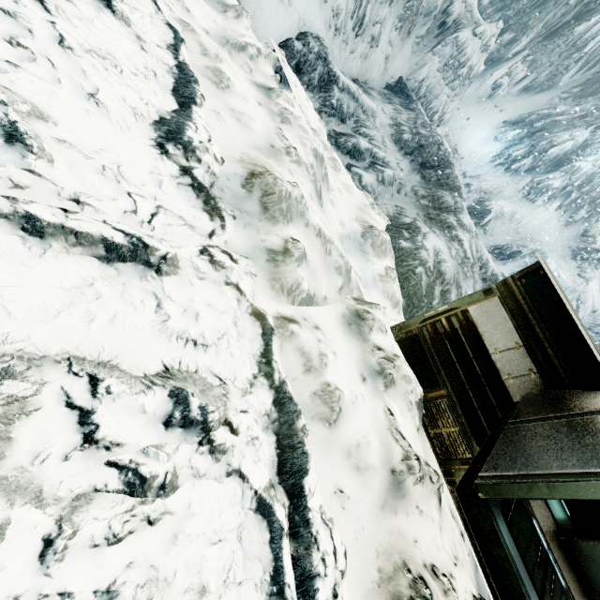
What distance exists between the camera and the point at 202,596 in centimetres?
252

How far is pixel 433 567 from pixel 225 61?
1082 centimetres

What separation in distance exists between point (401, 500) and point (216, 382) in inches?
152

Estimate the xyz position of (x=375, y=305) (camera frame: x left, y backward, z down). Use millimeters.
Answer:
(-1847, -7344, 126)

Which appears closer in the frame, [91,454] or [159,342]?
[91,454]

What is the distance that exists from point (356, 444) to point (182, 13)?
1000 centimetres

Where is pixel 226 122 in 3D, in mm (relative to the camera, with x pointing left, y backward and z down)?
(1528, -6230, -3690)

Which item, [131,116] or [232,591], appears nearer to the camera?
[232,591]

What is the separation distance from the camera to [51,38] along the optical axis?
3.62 metres

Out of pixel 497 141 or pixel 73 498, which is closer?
pixel 73 498

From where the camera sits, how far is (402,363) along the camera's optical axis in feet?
22.1

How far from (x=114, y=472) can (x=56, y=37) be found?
499 cm

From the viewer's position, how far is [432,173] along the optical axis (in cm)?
1449

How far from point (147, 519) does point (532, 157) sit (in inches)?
1309

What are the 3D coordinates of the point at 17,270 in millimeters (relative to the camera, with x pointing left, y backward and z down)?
(2381, -2527, -249)

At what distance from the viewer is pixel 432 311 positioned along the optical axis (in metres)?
6.89

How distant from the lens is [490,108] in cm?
2770

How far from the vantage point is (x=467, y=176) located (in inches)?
1005

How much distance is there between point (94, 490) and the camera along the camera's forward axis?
2229 millimetres

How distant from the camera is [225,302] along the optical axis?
4.25m

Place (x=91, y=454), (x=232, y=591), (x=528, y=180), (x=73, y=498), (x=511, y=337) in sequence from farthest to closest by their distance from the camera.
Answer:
1. (x=528, y=180)
2. (x=511, y=337)
3. (x=232, y=591)
4. (x=91, y=454)
5. (x=73, y=498)

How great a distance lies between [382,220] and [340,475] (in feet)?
30.5

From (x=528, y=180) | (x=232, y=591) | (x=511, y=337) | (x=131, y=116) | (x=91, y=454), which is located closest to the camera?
(x=91, y=454)
